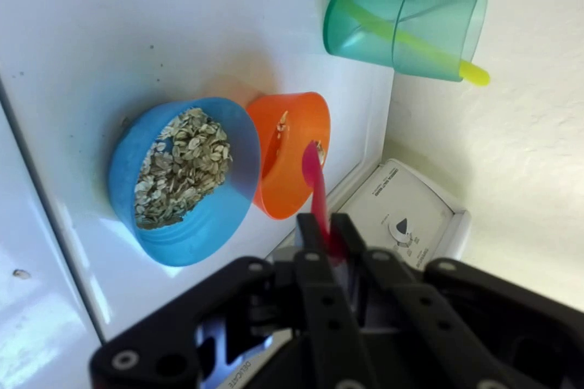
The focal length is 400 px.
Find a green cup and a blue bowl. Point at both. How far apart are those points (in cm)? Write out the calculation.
Green cup: at (413, 36), depth ≈ 36.7 cm
Blue bowl: at (178, 244), depth ≈ 30.0 cm
Difference across the image ≈ 27.4 cm
Depth difference = 36.7 - 30.0 = 6.7 cm
Distance = √(difference across the image² + depth difference²) = √(27.4² + 6.7²) = 28.2 cm
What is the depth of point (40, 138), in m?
0.22
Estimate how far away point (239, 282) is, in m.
0.11
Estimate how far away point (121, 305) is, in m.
0.31
